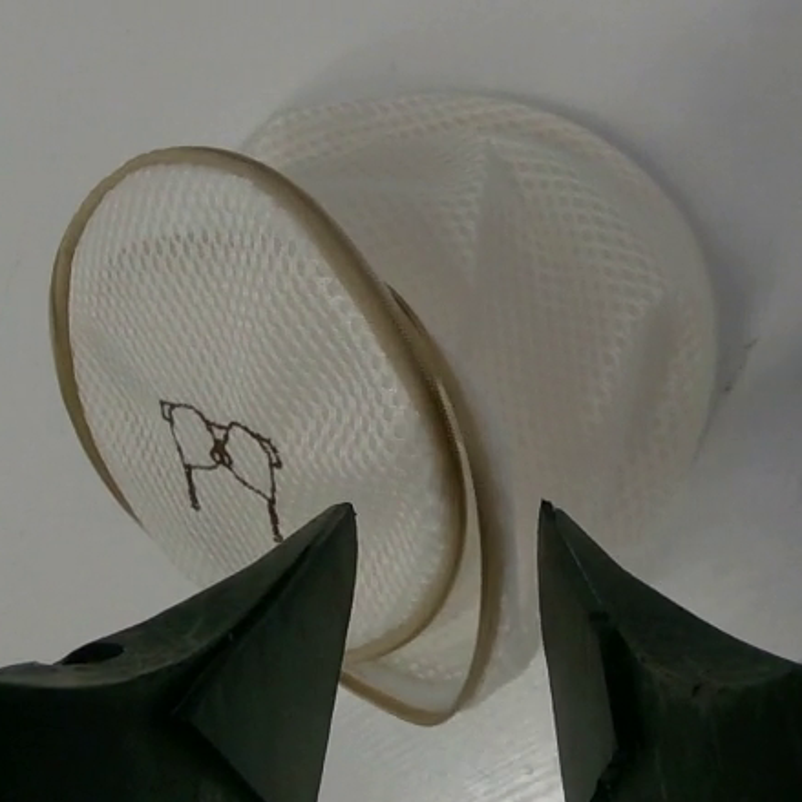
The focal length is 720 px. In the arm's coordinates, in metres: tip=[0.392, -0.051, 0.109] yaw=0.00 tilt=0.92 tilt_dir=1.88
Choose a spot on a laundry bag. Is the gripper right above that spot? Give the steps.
Laundry bag: pixel (375, 373)
Spot straight below the gripper: (534, 495)
Error right in the picture ≈ -0.024 m
Error up in the picture ≈ 0.032 m
Picture right, in the arm's axes = (cos(yaw), sin(yaw)) = (cos(0.00), sin(0.00)) = (1.000, 0.000)
Picture up, in the arm's axes = (-sin(yaw), cos(yaw)) = (0.000, 1.000)
Move = error right × picture right + error up × picture up = -0.024 × (1.000, 0.000) + 0.032 × (0.000, 1.000) = (-0.024, 0.032) m
New position = tip + move = (0.392, -0.051) + (-0.024, 0.032) = (0.368, -0.019) m
Distance to move = √((-0.024)² + 0.032²) = 0.040 m
Lined up (within 0.02 m)? 0.040 ≥ 0.02, so no
